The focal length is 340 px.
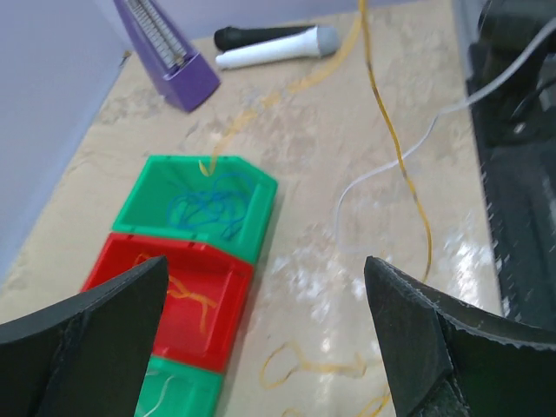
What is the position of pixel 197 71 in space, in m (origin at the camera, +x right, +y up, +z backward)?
(-0.153, 0.249, -0.601)

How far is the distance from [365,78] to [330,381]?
45.1cm

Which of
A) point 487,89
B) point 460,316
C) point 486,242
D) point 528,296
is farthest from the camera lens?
point 487,89

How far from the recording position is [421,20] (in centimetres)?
58.9

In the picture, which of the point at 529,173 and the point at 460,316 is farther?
the point at 529,173

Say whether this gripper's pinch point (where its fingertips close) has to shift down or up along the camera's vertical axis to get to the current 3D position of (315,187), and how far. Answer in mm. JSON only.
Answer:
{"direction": "up", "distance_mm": 58}

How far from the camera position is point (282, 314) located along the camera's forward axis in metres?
0.390

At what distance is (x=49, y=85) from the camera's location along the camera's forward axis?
65.9cm

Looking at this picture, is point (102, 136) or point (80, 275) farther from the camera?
point (102, 136)

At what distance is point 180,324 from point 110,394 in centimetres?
33.3

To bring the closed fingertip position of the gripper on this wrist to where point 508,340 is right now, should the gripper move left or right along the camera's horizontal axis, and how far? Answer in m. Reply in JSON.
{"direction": "right", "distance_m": 0.052}

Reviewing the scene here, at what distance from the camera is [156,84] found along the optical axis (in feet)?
2.069

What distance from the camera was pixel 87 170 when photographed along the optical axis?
24.65 inches

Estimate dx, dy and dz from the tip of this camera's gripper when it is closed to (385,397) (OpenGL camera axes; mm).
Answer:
(106, -154, -173)

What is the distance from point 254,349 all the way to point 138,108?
1.784ft

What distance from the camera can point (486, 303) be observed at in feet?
1.111

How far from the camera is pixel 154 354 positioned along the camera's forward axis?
322 millimetres

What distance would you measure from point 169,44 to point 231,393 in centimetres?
53.5

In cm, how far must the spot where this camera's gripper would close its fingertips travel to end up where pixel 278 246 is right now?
28.8

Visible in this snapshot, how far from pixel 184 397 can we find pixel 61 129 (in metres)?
0.591

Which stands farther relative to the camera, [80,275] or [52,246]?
[52,246]

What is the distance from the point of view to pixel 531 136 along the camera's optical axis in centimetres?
40.9

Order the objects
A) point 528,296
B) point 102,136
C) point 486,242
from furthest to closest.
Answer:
point 102,136
point 486,242
point 528,296

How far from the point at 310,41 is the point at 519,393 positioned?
61.7 centimetres

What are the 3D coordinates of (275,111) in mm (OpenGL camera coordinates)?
(-13, 167, -567)

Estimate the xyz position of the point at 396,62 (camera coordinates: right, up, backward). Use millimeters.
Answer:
(185, 245, -551)

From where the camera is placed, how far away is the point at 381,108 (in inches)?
19.72
